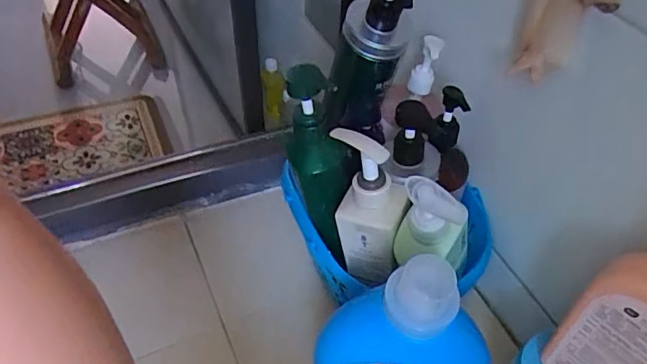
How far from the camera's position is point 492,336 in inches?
25.04

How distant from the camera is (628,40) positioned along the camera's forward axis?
351 mm

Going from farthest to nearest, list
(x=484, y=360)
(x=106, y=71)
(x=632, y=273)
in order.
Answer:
(x=106, y=71) → (x=484, y=360) → (x=632, y=273)

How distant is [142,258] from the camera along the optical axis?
65.8cm

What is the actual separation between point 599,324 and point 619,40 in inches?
8.41

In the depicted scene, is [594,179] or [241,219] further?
[241,219]

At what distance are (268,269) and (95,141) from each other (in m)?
0.610

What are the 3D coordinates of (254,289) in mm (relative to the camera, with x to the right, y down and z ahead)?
(-81, 127, 608)

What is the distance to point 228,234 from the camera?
65.7 cm

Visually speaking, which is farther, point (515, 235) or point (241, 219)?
point (241, 219)

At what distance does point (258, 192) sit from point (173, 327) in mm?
206

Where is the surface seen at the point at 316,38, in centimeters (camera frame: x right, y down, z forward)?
(-0.9, -23.6, 85.7)

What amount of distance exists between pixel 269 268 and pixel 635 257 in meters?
0.389

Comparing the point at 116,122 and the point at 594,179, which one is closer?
the point at 594,179

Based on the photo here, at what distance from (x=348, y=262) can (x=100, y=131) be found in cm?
74.6

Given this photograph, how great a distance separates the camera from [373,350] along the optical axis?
0.409m

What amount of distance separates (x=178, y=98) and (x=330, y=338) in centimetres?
98.9

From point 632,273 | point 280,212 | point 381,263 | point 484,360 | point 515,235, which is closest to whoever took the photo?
point 632,273

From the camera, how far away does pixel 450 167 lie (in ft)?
1.763

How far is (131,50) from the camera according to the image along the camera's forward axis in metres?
1.266

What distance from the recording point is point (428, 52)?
0.524 m

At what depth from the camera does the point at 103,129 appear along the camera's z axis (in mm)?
1065

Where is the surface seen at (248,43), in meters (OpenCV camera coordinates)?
(-0.122, -0.229, 0.866)
